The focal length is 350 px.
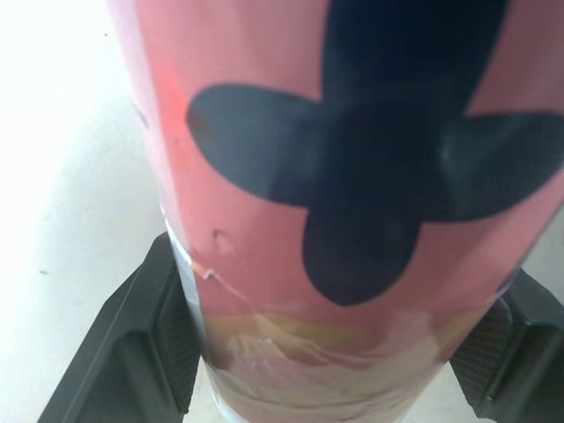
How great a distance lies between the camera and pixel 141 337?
0.057m

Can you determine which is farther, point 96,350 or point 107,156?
point 107,156

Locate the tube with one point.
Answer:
(352, 176)

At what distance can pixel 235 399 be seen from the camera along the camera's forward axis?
0.234 ft

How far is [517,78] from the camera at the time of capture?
0.140 feet

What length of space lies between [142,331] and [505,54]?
2.55 inches

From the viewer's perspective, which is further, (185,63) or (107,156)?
(107,156)

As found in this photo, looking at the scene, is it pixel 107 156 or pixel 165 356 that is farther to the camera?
pixel 107 156

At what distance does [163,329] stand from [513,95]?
6.3 centimetres

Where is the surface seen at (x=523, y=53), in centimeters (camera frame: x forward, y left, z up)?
(4.1, -2.8, 1.9)

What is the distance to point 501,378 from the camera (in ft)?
0.206

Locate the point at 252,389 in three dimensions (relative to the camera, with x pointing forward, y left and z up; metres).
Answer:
(0.065, 0.006, -0.034)

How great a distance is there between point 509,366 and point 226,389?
54mm

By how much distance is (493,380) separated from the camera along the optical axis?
0.064 metres

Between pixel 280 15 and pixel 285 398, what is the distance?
0.061 meters

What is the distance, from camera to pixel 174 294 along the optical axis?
0.062m

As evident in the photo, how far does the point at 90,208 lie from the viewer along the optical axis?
0.122 metres

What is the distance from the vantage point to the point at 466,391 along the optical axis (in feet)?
0.227
